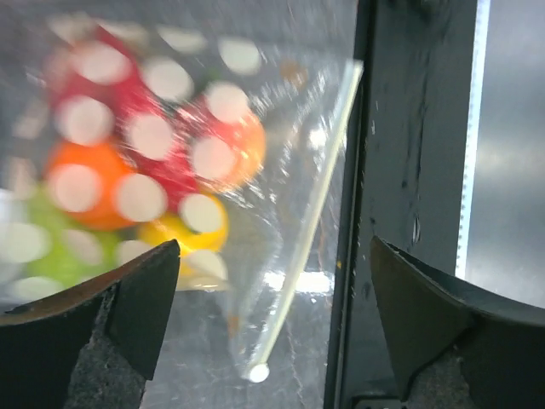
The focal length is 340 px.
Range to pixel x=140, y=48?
~8.7 inches
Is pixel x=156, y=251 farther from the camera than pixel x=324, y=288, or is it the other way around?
Pixel x=324, y=288
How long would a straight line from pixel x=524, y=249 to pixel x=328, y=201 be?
~9.4 inches
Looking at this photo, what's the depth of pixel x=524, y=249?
~14.8 inches
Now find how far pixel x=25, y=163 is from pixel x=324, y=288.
~10.6 inches
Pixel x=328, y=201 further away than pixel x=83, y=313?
Yes
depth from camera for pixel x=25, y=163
~8.2 inches
